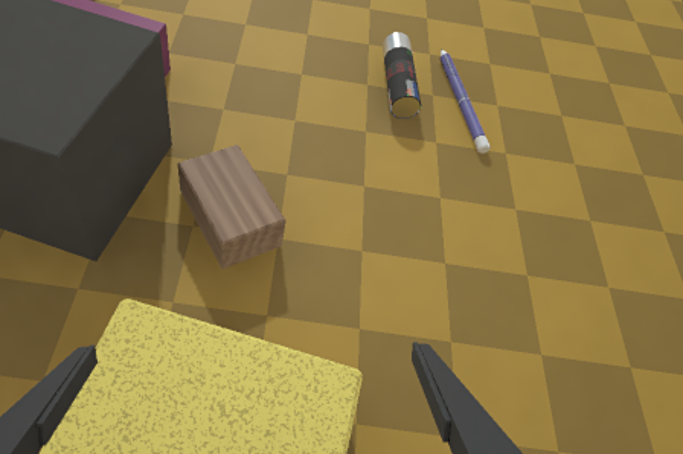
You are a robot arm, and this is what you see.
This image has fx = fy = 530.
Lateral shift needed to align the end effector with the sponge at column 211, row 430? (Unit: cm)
left 2.2
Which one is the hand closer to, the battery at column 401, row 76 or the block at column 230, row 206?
block
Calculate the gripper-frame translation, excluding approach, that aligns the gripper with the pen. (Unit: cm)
right 13.2, up 3.6
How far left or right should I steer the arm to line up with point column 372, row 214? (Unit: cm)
right 5.8
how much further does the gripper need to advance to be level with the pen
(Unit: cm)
27.2
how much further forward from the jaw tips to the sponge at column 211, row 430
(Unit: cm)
5.3
